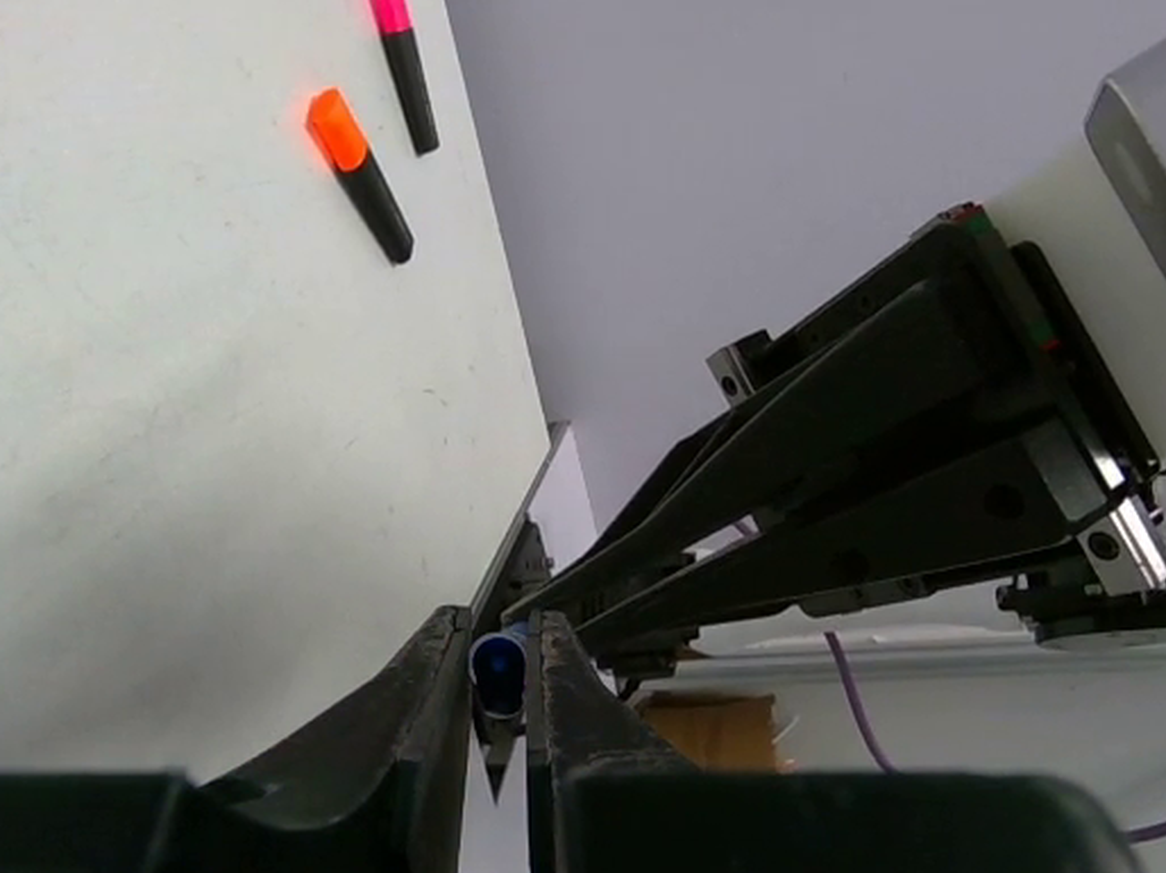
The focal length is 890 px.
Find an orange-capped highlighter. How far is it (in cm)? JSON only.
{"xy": [334, 130], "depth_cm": 45.8}
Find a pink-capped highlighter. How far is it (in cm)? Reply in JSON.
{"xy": [416, 114], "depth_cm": 57.5}
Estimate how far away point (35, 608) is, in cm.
27.0
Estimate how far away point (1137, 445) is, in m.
0.161
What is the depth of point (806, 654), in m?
0.920
